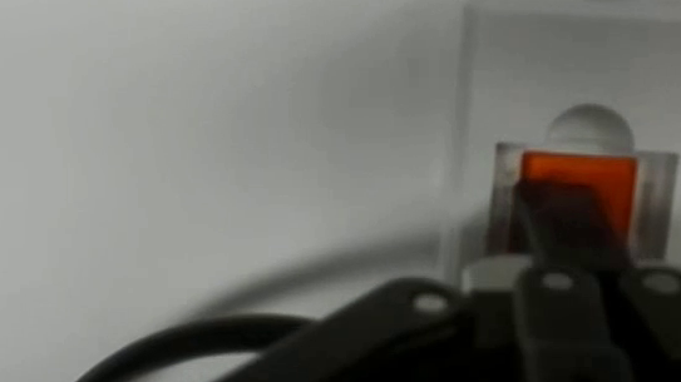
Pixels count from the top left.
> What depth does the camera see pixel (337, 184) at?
0.209 m.
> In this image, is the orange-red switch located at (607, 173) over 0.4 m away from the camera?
No.
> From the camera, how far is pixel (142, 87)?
0.206 m.
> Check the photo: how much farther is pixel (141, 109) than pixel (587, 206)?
0.053 m.
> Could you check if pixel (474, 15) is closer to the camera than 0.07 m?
No.
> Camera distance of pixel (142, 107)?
0.208 m.
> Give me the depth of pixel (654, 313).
0.120 m.
